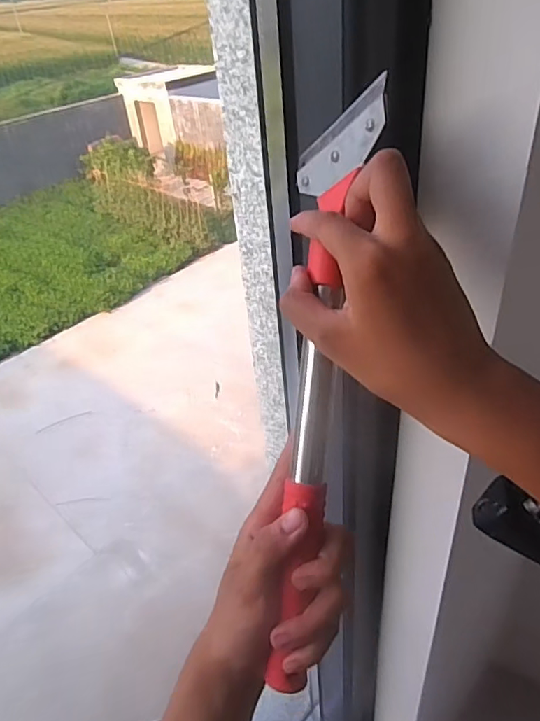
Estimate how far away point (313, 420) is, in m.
0.283
